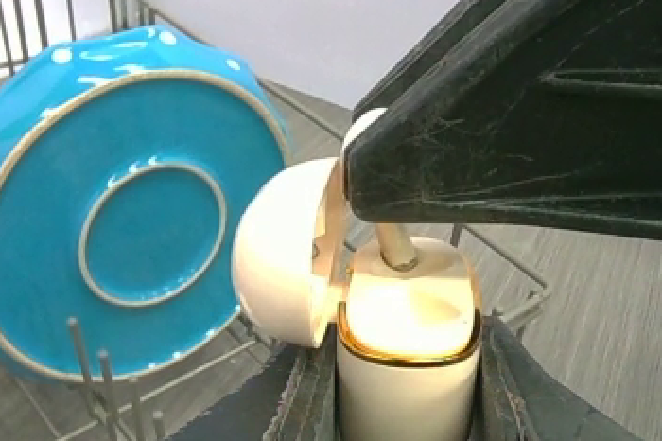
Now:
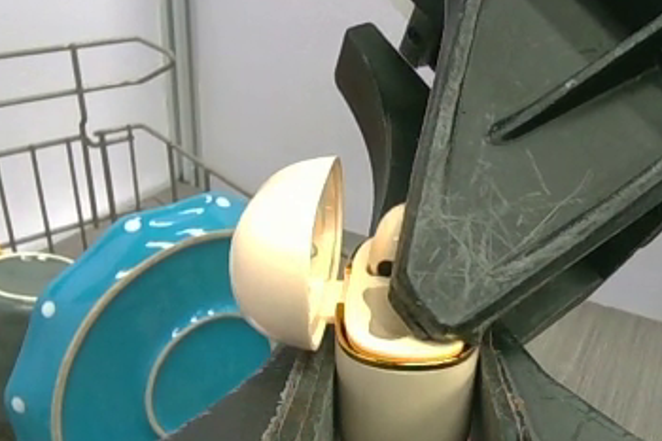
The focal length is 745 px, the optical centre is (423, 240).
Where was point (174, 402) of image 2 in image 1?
[111, 257]
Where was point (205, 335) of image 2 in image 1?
[145, 187]
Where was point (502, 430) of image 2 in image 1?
on the gripper
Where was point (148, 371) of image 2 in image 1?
[81, 222]
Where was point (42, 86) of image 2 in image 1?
out of view
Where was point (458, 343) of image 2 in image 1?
moved
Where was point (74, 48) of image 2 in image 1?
out of view
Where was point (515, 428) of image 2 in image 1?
on the gripper
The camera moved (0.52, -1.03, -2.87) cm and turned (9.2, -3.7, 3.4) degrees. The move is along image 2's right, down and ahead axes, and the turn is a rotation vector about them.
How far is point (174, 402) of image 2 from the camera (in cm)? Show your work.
Same point in image 1: (111, 257)
Lens distortion: small
Corrected for the turn = (111, 257) rotated by (-9.2, 3.7, -3.4) degrees = (166, 393)
Disparity in y = 393 - 402 = -9 px, too small to triangulate
Estimated depth ≈ 39.1 cm
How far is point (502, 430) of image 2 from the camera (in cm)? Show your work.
Same point in image 1: it moves with the camera, so can't triangulate
Estimated depth ≈ 8.8 cm
